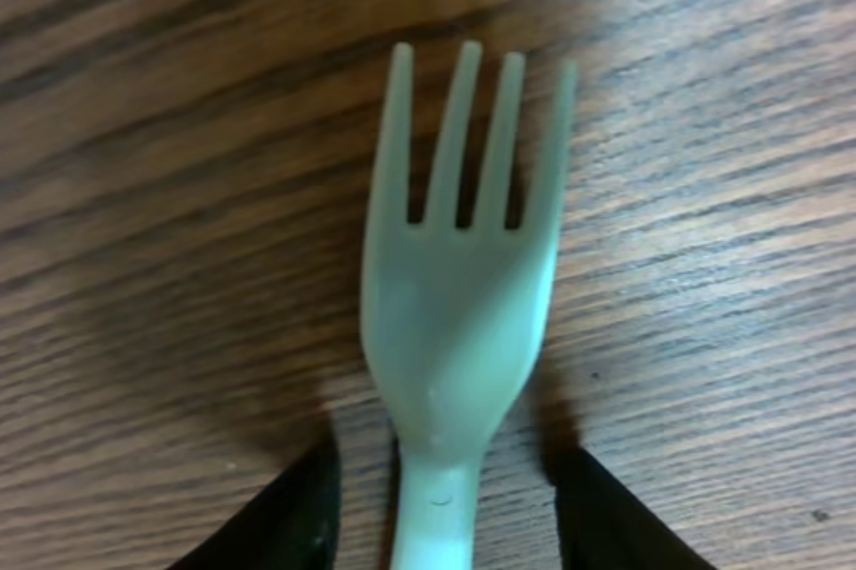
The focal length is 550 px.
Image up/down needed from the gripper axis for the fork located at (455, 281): Up
